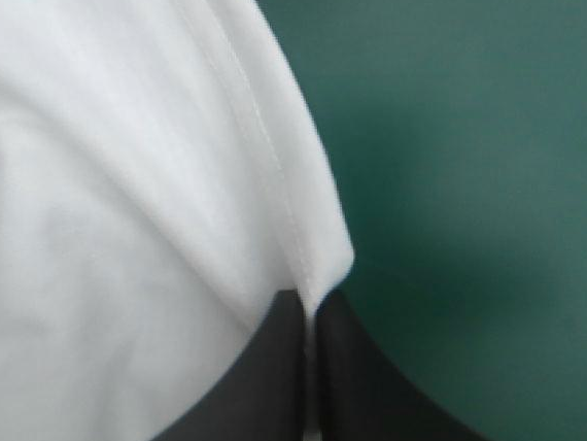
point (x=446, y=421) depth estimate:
7.0 centimetres
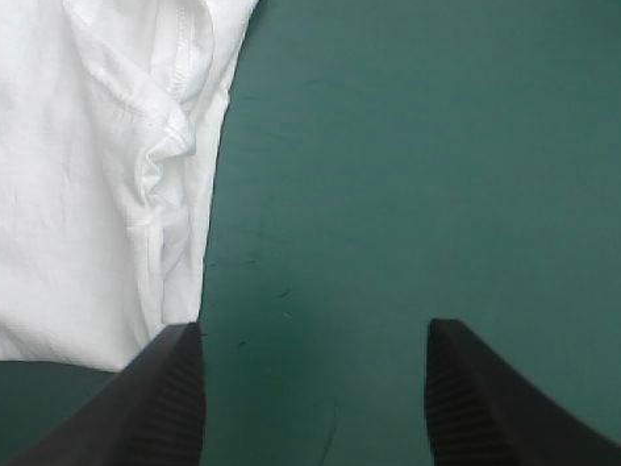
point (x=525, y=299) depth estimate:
34.0 centimetres
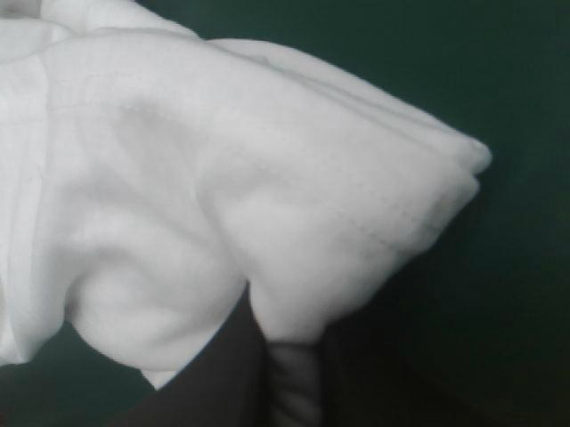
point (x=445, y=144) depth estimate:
8.9 centimetres
